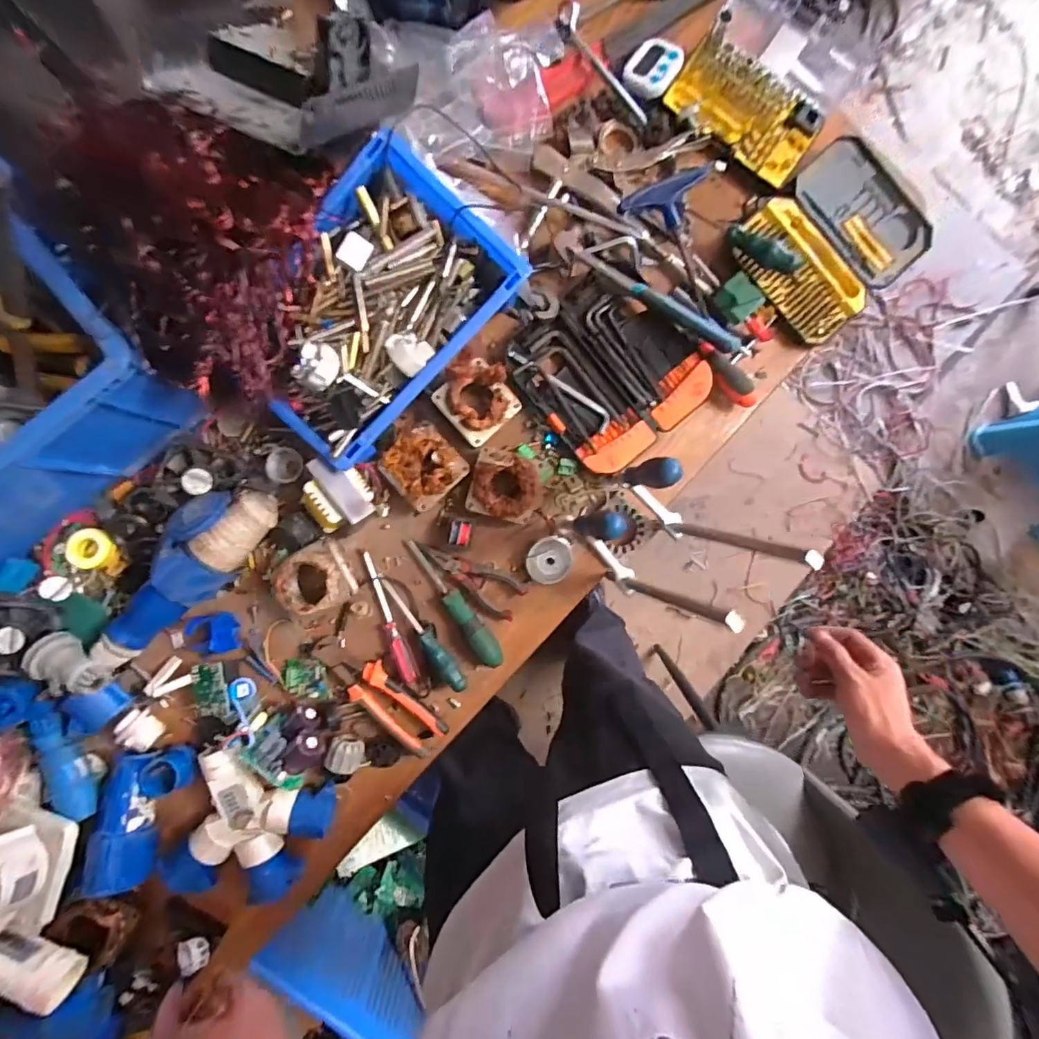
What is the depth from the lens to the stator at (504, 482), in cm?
64.6
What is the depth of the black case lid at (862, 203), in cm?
67.0
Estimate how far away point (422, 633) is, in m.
0.63
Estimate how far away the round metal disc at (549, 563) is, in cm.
66.5
